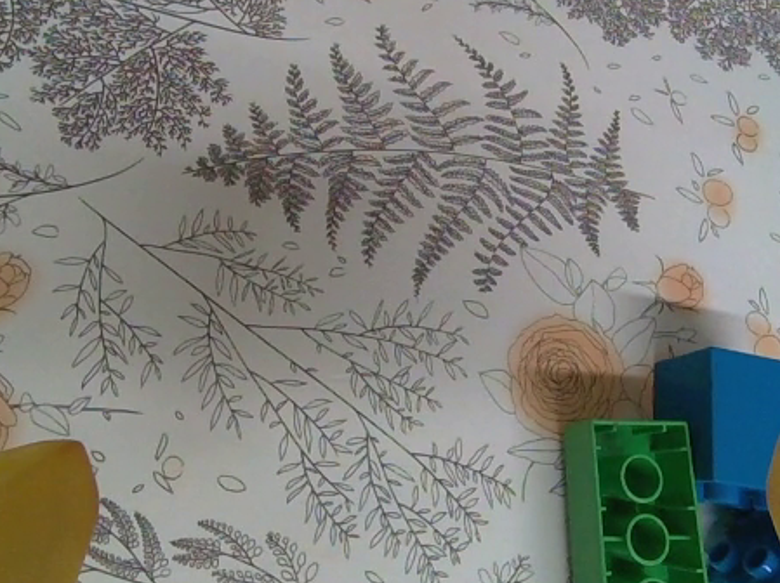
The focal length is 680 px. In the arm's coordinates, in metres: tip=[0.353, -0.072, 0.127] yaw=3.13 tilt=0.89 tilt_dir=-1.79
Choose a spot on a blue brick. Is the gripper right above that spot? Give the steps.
Blue brick: at (723, 420)
Going straight down, the gripper lands at: (333, 494)
Offset right in the image ≈ 0.107 m
Offset up in the image ≈ 0.018 m
Image right, in the arm's axes = (cos(yaw), sin(yaw)) = (cos(3.13), sin(3.13)) = (-1.000, 0.012)
Image up, in the arm's axes = (-sin(yaw), cos(yaw)) = (-0.012, -1.000)
Move = offset right × image right + offset up × image up = 0.107 × (-1.000, 0.012) + 0.018 × (-0.012, -1.000) = (-0.107, -0.017) m
New position = tip + move = (0.353, -0.072) + (-0.107, -0.017) = (0.246, -0.089) m
Distance to move = √((-0.107)² + (-0.017)²) = 0.108 m
Lined up (within 0.02 m)? 0.108 ≥ 0.02, so no
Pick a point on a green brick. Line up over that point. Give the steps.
Green brick: at (636, 535)
Going straight down, the gripper lands at: (333, 494)
Offset right in the image ≈ 0.086 m
Offset up in the image ≈ -0.012 m
Image right, in the arm's axes = (cos(yaw), sin(yaw)) = (cos(3.13), sin(3.13)) = (-1.000, 0.012)
Image up, in the arm's axes = (-sin(yaw), cos(yaw)) = (-0.012, -1.000)
Move = offset right × image right + offset up × image up = 0.086 × (-1.000, 0.012) + (-0.012) × (-0.012, -1.000) = (-0.086, 0.013) m
New position = tip + move = (0.353, -0.072) + (-0.086, 0.013) = (0.267, -0.059) m
Distance to move = √((-0.086)² + 0.013²) = 0.087 m
Lined up already (within 0.02 m)? 0.087 ≥ 0.02, so no
